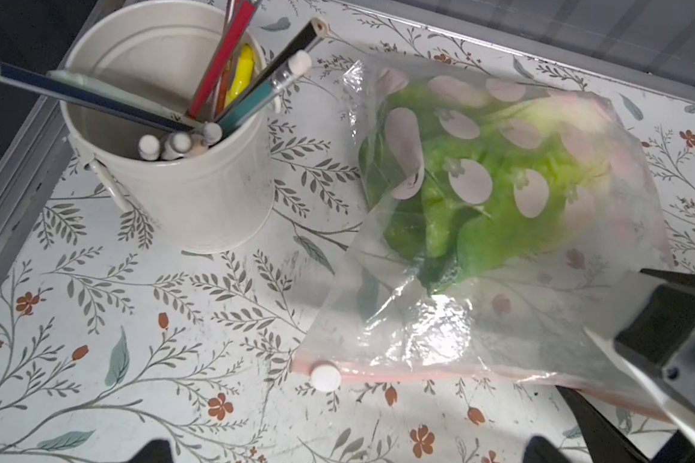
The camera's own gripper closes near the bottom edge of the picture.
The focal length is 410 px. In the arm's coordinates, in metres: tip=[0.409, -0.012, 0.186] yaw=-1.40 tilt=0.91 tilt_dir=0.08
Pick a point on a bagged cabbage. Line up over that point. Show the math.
Bagged cabbage: at (487, 182)
Spot straight below the gripper: (313, 441)
Gap right in the image ≈ 0.084 m
Gap up in the image ≈ 0.118 m
Image right, in the arm's axes = (cos(yaw), sin(yaw)) = (cos(-1.40), sin(-1.40)) = (0.170, -0.985)
Image up, in the arm's axes = (-sin(yaw), cos(yaw)) = (0.985, 0.170)
Move = gap right × image right + gap up × image up = 0.084 × (0.170, -0.985) + 0.118 × (0.985, 0.170) = (0.131, -0.063) m
Goal = tip + move = (0.409, -0.012) + (0.131, -0.063) = (0.540, -0.075) m
Length of the move = √(0.131² + (-0.063)²) = 0.145 m
Lined up before the move (within 0.02 m)? 0.145 ≥ 0.02, so no
